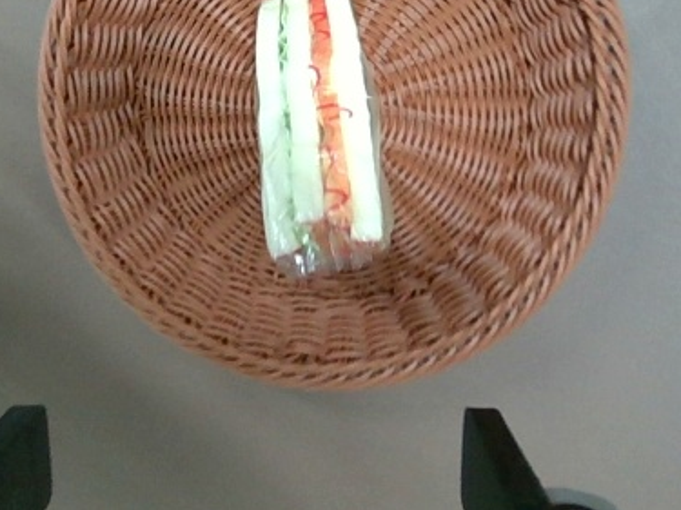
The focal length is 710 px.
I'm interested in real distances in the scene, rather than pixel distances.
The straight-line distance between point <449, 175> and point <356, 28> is 10.1 cm.
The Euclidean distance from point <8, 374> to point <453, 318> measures 29.0 cm.
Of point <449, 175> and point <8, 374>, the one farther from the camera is point <8, 374>.
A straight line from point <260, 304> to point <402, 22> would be 17.6 cm long.
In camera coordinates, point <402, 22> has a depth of 36.4 cm.
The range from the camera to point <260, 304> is 40.9 cm.
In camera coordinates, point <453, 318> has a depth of 38.3 cm.
